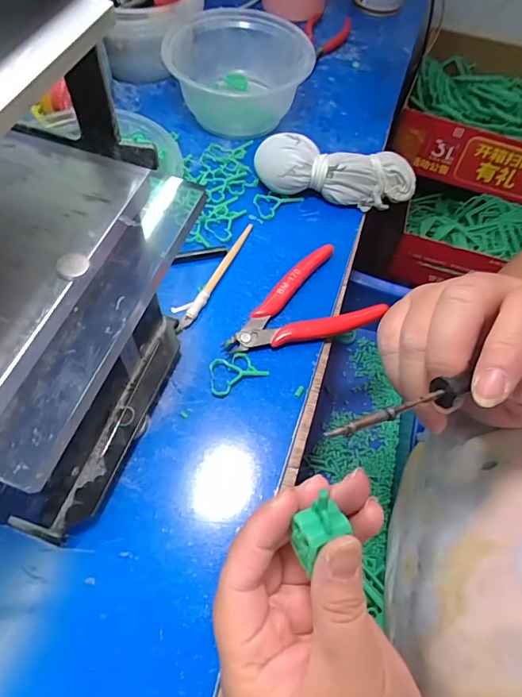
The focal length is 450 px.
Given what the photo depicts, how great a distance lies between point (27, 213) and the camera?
7.23 inches

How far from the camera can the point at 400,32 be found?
544 millimetres

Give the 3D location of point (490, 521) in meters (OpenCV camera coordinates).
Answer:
(0.110, 0.083, 0.216)

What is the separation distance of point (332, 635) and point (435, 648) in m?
0.09

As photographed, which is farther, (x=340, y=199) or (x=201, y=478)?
(x=340, y=199)

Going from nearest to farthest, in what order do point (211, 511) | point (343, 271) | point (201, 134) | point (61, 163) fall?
1. point (61, 163)
2. point (211, 511)
3. point (343, 271)
4. point (201, 134)

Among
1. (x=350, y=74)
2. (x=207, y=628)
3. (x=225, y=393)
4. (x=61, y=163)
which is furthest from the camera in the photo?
(x=350, y=74)

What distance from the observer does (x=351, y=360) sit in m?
0.48

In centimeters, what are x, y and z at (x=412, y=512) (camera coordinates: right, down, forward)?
(9.0, 9.8, 27.0)

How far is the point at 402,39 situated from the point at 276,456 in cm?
52.9

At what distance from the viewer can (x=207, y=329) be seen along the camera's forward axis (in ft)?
1.10

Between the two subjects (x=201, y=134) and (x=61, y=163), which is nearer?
(x=61, y=163)

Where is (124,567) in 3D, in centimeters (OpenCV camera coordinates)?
(-7.7, 12.5, 25.7)

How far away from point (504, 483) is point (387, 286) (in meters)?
0.26

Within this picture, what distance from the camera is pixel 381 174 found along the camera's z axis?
0.38m

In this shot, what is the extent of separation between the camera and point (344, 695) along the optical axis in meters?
0.15

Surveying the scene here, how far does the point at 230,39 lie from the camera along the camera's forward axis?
0.45 meters

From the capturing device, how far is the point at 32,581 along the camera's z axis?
25.1cm

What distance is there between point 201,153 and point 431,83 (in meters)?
0.47

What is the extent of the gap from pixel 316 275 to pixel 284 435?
136mm

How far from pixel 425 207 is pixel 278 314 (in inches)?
21.19

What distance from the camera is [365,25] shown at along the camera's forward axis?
55.4cm

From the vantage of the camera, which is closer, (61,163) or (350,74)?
(61,163)
